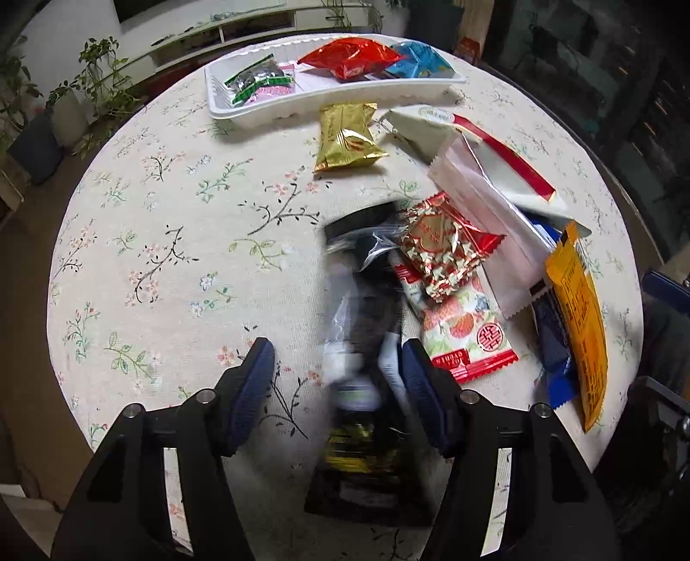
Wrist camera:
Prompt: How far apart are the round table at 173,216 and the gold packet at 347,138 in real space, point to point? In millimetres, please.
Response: 153

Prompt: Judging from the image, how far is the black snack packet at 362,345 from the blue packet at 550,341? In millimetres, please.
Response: 124

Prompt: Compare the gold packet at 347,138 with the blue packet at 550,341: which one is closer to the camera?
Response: blue packet

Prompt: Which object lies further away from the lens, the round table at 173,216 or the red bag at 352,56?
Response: red bag

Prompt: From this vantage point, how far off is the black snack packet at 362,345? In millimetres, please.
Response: 139

